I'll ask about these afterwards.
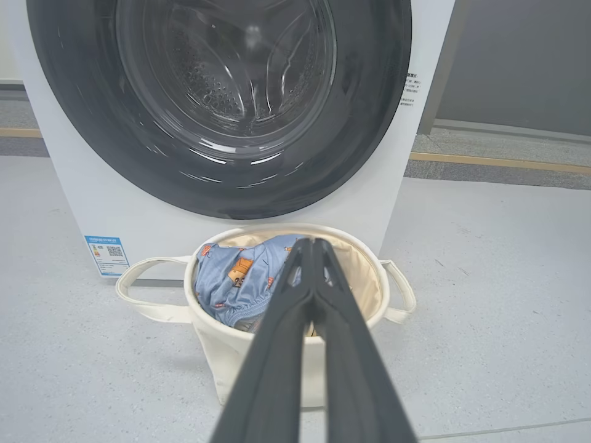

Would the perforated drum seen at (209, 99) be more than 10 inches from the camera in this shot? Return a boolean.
True

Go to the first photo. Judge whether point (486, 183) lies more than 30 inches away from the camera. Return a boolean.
True

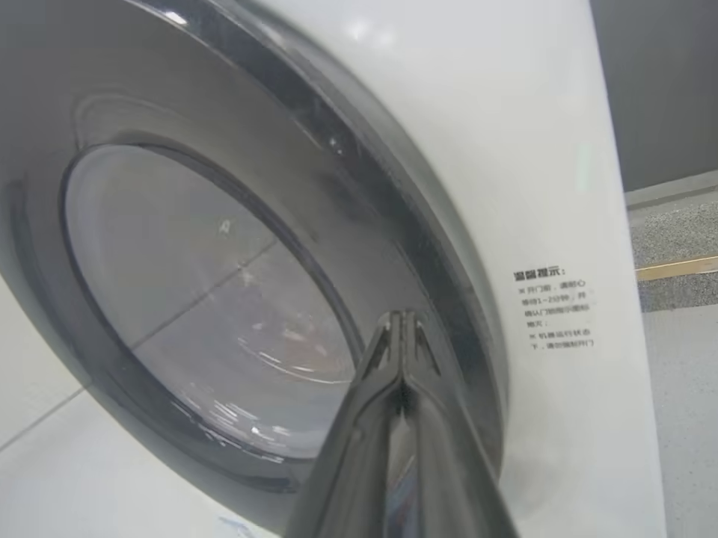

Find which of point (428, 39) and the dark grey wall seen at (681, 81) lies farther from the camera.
The dark grey wall seen at (681, 81).

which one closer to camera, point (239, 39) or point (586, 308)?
Point (239, 39).

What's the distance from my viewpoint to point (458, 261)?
Approx. 5.9 inches.

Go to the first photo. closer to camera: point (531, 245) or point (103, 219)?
Point (103, 219).

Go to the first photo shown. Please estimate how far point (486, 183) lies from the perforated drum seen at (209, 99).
Approx. 50.2 inches.

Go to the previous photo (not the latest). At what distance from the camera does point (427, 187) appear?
Approx. 47.5 inches.

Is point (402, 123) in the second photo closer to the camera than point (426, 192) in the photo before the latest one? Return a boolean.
True

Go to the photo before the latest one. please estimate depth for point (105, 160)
Approx. 19.3 inches.

